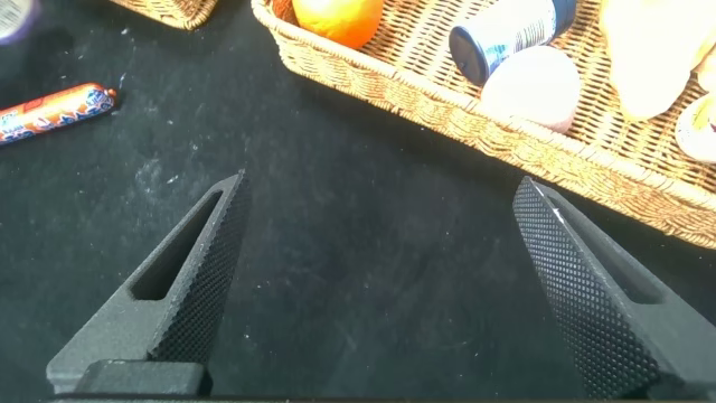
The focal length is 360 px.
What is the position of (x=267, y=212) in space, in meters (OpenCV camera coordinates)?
(-0.076, 0.006, 0.314)

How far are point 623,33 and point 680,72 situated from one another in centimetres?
4.5

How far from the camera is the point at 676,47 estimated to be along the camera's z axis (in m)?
0.236

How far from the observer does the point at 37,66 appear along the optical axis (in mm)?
383

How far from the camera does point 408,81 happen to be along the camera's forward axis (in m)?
0.246

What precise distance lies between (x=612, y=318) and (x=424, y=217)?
21.3 centimetres

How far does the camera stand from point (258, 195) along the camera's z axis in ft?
1.044

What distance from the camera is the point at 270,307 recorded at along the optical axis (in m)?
0.297

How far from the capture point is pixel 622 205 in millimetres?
263

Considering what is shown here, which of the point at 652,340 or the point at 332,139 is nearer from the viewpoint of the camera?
the point at 652,340

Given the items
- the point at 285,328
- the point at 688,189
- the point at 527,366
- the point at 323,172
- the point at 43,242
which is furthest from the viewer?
the point at 43,242

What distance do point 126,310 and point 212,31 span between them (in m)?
0.359

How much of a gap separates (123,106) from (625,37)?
43.3 centimetres

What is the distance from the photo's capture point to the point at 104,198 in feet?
1.115

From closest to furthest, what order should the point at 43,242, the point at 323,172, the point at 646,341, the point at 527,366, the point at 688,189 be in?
the point at 646,341 < the point at 688,189 < the point at 527,366 < the point at 323,172 < the point at 43,242

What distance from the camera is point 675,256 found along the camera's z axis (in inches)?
10.29

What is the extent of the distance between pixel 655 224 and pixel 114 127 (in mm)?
475

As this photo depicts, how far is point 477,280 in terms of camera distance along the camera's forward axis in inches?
10.89

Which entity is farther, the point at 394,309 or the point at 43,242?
the point at 43,242

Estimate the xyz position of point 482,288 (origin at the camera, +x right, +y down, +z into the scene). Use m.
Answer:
(0.096, 0.063, 0.275)

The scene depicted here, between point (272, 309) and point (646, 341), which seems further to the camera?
point (272, 309)

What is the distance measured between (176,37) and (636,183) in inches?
16.26

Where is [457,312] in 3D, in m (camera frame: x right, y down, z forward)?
(0.076, 0.081, 0.274)
